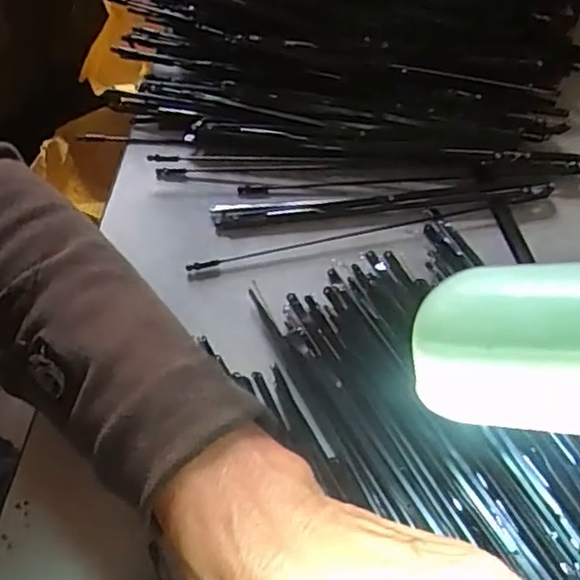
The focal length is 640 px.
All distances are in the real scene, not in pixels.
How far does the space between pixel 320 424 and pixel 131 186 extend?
17.1 cm

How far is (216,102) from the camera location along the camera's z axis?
0.367 m

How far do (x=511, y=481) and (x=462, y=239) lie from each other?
0.429 ft

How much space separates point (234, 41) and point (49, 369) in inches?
8.84

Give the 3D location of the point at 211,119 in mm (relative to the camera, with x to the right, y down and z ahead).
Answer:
(-44, -96, 365)

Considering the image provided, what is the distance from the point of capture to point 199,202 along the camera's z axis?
0.353 m

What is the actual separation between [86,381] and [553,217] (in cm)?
26.2

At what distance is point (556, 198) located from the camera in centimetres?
35.6

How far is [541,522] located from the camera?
26.2 centimetres

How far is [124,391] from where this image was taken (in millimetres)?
212

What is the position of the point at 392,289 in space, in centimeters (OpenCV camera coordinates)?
(5.0, 0.0, 31.4)

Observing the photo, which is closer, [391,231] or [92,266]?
[92,266]

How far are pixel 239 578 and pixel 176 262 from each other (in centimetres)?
18.3

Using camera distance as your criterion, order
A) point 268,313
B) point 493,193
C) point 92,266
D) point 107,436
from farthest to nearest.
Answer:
1. point 493,193
2. point 268,313
3. point 92,266
4. point 107,436

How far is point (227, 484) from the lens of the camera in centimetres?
20.0

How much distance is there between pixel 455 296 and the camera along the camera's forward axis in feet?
0.297

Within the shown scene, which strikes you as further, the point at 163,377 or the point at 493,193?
the point at 493,193

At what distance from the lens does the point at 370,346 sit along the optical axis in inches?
11.89

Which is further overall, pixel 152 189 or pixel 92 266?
pixel 152 189

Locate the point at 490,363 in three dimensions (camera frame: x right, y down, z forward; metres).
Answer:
(0.026, 0.009, 0.082)

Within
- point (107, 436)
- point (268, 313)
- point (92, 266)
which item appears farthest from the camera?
point (268, 313)

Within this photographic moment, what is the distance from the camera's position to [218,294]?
329 millimetres
